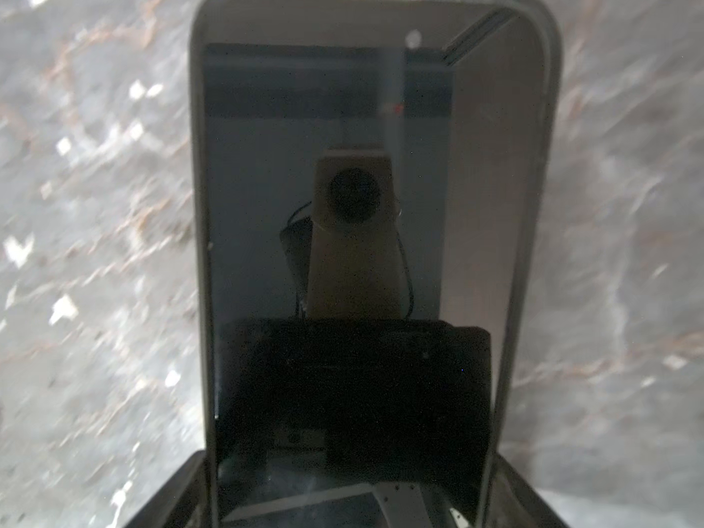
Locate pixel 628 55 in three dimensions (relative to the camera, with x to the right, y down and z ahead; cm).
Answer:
(5.9, -4.2, 7.4)

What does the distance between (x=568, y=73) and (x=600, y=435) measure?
0.281 feet

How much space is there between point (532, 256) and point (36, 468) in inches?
7.89

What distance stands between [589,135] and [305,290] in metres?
0.076

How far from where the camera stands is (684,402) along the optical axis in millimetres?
84

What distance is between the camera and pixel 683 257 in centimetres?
7.9

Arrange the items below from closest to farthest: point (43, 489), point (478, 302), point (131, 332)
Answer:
point (478, 302)
point (131, 332)
point (43, 489)

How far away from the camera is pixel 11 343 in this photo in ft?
0.409

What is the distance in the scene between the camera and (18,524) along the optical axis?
14.4 centimetres

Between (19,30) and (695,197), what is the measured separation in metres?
0.184

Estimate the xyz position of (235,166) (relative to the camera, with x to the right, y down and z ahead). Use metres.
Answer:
(-0.033, -0.025, 0.094)

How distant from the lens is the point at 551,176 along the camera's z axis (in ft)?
0.266

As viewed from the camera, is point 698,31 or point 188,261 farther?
point 188,261

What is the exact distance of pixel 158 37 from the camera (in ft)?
0.305

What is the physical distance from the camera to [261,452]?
0.292 ft

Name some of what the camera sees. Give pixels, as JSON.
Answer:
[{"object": "black phone", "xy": [356, 183]}]

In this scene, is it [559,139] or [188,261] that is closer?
[559,139]

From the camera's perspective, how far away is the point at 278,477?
8.9cm
